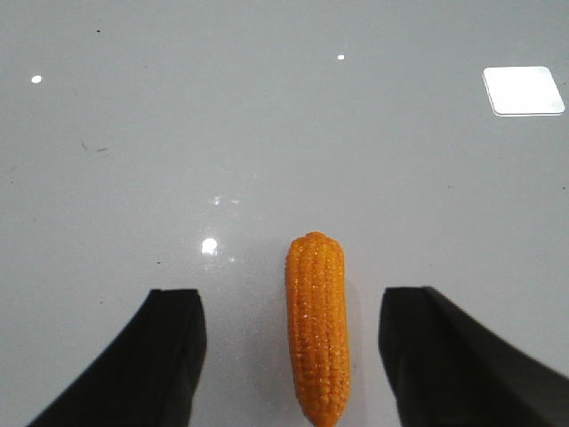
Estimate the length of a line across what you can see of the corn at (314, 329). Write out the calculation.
True size: about 4.1 cm
Edge pixels: (288, 331), (348, 327)
Apparent size = sqrt((348 - 288)^2 + (331 - 327)^2) = 60 px
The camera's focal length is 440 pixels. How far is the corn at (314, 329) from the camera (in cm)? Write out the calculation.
Distance from the camera = focal length * true size / apparent size = 440 * 4.1 / 60 = 30.1 cm
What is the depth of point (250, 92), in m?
0.51
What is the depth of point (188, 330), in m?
0.10
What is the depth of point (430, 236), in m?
0.38
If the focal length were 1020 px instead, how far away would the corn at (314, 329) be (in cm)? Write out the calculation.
Distance from the camera = focal length * true size / apparent size = 1020 * 4.1 / 60 = 69.7 cm
